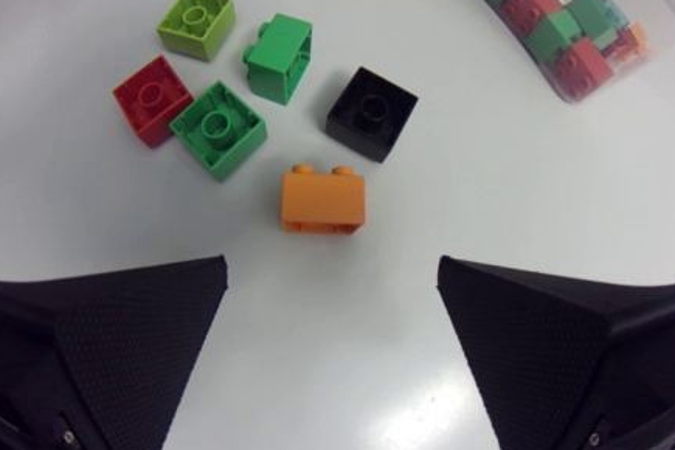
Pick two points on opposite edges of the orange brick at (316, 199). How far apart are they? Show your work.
Physical size: about 3.1 cm
Edge pixels: (280, 199), (363, 199)
Size in pixels = 363 - 280 = 83 px
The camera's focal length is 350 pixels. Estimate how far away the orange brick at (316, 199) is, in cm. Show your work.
Depth = focal length * physical size / size in pixels = 350 * 3.1 / 83 = 13.1 cm
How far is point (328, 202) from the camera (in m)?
0.131
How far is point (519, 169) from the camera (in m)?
0.179
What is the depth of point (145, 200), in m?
0.154
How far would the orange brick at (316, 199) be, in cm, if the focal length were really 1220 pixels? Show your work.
Depth = focal length * physical size / size in pixels = 1220 * 3.1 / 83 = 45.6 cm
